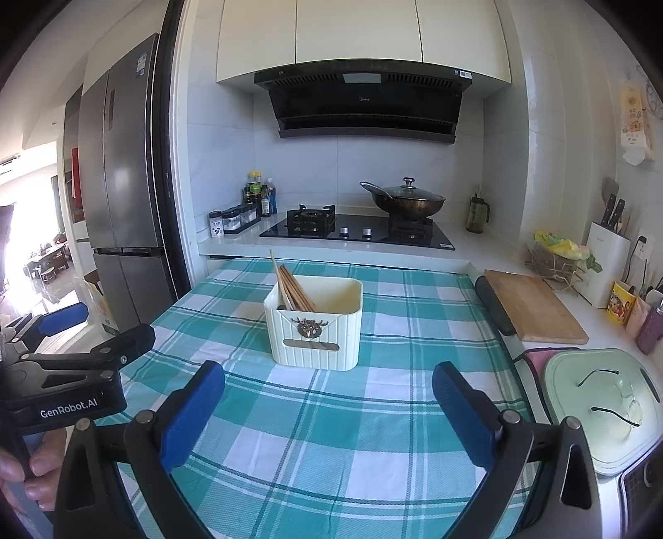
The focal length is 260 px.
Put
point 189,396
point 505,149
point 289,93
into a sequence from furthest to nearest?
1. point 289,93
2. point 505,149
3. point 189,396

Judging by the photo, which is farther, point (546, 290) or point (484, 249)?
point (484, 249)

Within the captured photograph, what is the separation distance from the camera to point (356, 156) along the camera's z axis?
1191 mm

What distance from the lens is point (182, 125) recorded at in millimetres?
683

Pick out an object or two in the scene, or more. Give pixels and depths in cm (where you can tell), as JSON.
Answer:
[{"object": "knife block", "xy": [607, 257]}, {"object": "pale green lidded appliance", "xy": [601, 406]}, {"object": "wooden cutting board", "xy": [535, 307], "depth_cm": 44.7}, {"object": "fridge", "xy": [124, 166], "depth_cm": 77.9}]

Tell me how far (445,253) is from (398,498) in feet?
2.454

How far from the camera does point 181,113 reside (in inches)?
25.94

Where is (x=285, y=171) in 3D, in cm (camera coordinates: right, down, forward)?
(-23.2, -63.8, 129.6)

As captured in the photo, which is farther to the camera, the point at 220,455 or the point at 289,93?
the point at 289,93

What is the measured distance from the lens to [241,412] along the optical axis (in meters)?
0.352

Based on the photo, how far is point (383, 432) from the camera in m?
0.321

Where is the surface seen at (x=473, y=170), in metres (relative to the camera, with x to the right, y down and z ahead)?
(0.763, -0.605, 1.067)

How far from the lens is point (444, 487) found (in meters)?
0.228

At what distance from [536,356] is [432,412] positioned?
0.225 m

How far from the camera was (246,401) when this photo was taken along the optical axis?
374mm

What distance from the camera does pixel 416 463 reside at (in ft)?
0.883

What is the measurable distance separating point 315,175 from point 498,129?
38.42 inches

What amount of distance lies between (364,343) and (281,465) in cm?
29.3
